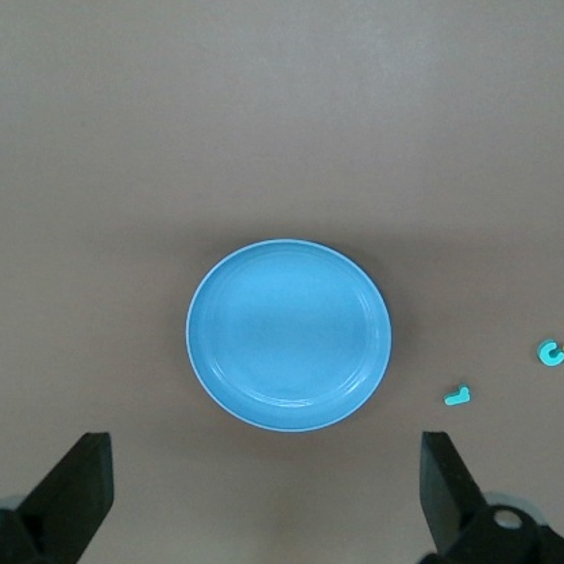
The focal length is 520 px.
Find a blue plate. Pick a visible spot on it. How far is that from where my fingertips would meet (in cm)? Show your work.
Where the fingertips would meet: pixel (268, 443), depth: about 16.4 cm
Blue plate: pixel (289, 337), depth: about 52.2 cm
Forward = object depth - fingertip depth = 52.2 - 16.4 = 35.8 cm
Right of the fingertips: about -0.1 cm
Down from the fingertips: about 2.9 cm
Distance = sqrt(forward^2 + right^2 + down^2) = sqrt(35.8^2 + (-0.1)^2 + 2.9^2) = 35.9 cm
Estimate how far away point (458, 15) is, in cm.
45.6
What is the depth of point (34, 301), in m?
0.534
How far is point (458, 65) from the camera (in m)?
0.465
